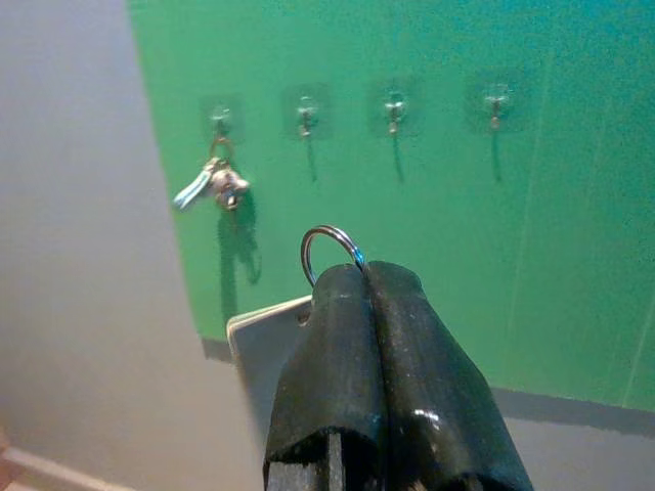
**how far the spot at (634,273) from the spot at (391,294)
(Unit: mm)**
Estimated: 403 mm.

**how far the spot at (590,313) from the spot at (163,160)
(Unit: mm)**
Estimated: 479 mm.

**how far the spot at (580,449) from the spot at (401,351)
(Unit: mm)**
Estimated: 559 mm.

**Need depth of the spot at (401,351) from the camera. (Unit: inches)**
2.6 in from the camera.

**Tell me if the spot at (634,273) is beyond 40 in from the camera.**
No

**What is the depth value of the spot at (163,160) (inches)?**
Close to 18.7 in.

